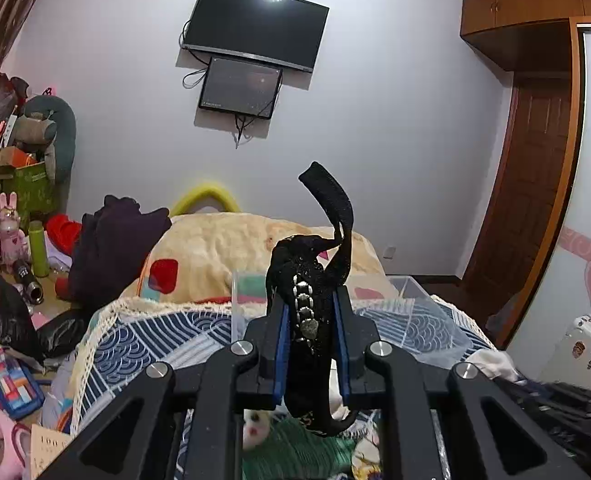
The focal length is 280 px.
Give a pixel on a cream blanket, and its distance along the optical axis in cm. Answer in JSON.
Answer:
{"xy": [231, 248], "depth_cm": 74.2}

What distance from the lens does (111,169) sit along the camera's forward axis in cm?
132.7

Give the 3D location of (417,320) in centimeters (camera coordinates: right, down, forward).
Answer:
(17.4, 11.9, 36.7)

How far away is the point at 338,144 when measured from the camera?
5.242 ft

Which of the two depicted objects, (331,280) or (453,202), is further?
(453,202)

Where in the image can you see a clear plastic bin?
(408, 317)

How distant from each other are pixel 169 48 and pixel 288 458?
5.561 ft

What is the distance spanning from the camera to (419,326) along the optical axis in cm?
36.3

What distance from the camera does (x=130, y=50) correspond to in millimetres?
1088

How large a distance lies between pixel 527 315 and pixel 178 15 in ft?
8.18

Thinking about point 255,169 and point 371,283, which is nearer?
point 371,283

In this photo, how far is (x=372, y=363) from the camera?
7.5 cm

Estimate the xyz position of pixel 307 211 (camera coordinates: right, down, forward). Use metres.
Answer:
(0.073, -0.173, 1.723)

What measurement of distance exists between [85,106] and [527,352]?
2767 mm

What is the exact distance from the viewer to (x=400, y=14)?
4.325ft

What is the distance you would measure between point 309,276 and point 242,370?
2.00 inches

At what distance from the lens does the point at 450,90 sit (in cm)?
160.7

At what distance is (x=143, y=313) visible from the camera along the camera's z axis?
33.3 cm

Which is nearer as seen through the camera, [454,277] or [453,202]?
[453,202]

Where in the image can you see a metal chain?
(307,294)
